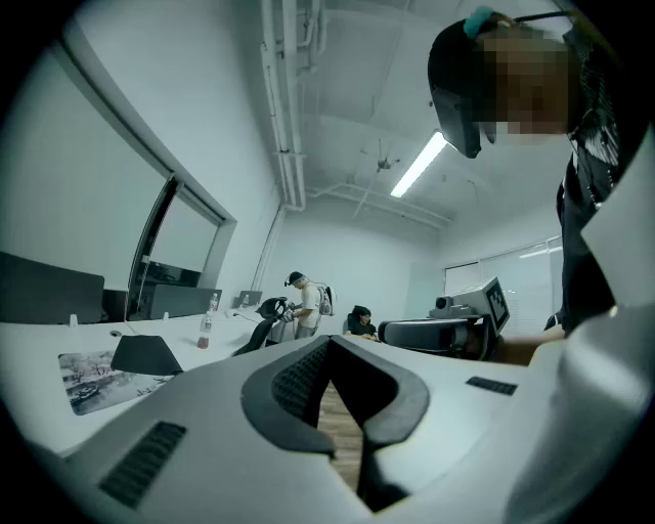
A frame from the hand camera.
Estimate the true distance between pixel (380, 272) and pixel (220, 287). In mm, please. 2772 mm
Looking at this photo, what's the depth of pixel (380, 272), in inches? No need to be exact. 122 in
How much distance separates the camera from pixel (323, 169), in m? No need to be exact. 2.79 m
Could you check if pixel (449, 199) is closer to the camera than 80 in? no
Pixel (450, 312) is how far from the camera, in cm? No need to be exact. 18 cm
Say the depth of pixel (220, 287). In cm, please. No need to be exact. 148 cm
